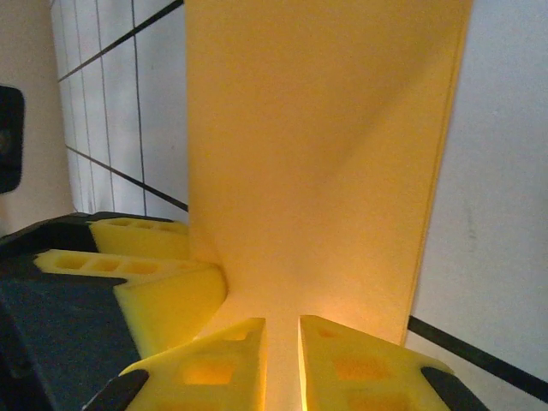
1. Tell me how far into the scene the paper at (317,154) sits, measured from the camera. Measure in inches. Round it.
Approx. 4 inches
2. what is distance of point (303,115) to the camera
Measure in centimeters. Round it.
Approx. 10 centimeters
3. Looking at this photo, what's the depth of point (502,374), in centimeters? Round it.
Approx. 7 centimeters
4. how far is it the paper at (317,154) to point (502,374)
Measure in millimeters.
Approx. 67 millimeters
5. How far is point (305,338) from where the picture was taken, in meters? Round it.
Approx. 0.08 meters
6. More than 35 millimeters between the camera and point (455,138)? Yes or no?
Yes
